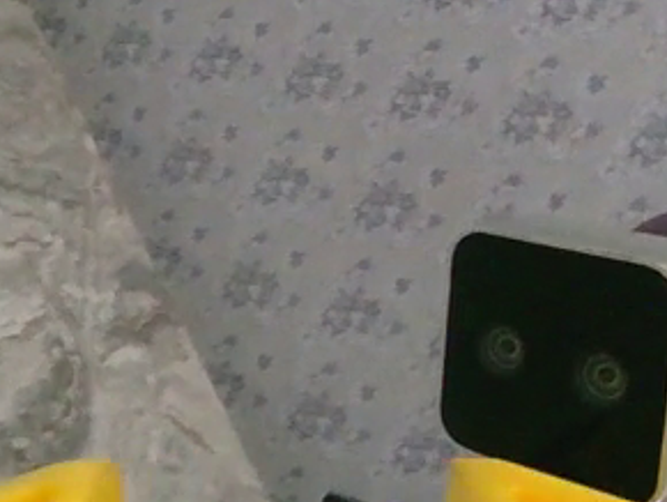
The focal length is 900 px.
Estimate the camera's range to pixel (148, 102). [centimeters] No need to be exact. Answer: 72 cm
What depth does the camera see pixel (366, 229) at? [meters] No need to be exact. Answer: 0.68 m
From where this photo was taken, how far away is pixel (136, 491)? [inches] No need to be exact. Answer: 21 in
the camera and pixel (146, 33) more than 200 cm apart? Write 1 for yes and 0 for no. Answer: 0
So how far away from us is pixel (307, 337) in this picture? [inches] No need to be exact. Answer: 27 in
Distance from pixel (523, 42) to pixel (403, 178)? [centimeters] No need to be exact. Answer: 13 cm
